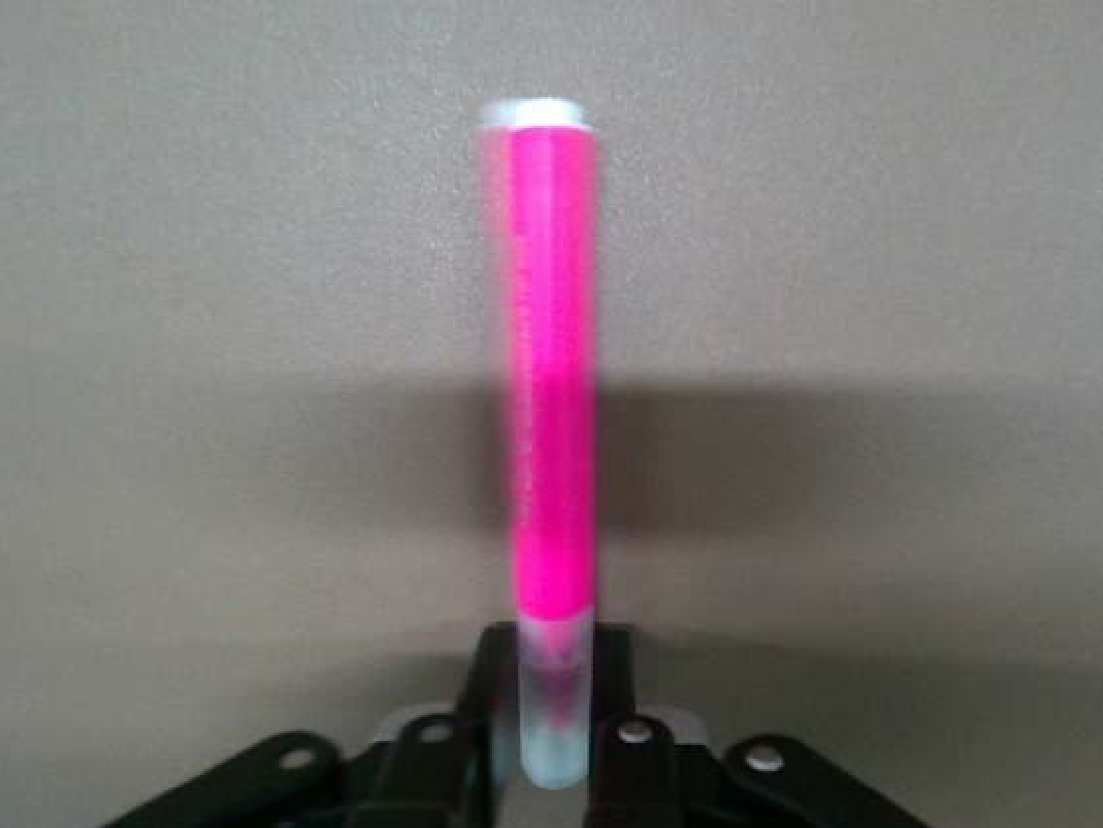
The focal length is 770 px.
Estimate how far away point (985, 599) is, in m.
0.161
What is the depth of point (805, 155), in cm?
14.9
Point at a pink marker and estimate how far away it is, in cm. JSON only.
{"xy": [540, 143], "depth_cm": 13.3}
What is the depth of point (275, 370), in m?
0.154
